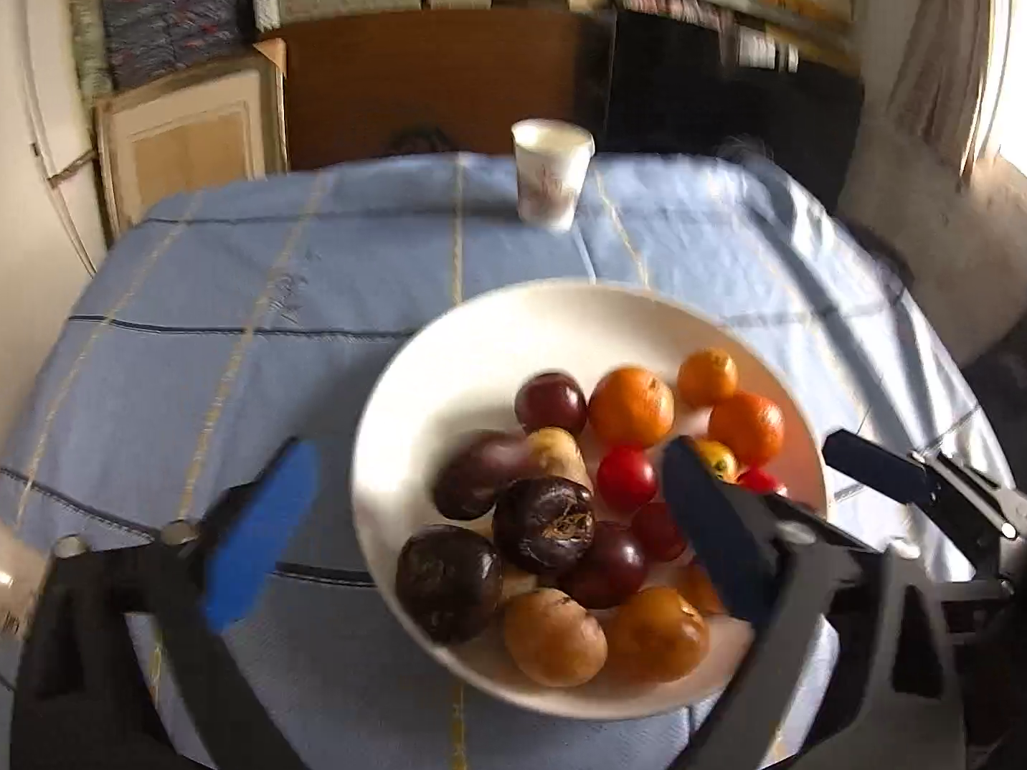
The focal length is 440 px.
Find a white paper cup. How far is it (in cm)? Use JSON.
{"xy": [551, 151], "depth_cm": 34.9}
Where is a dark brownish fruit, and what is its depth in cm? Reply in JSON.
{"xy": [447, 581], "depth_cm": 13.8}
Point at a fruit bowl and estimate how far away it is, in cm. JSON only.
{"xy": [451, 384], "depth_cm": 25.1}
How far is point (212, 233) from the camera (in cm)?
39.0
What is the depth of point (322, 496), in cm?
21.4
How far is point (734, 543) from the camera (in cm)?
7.1
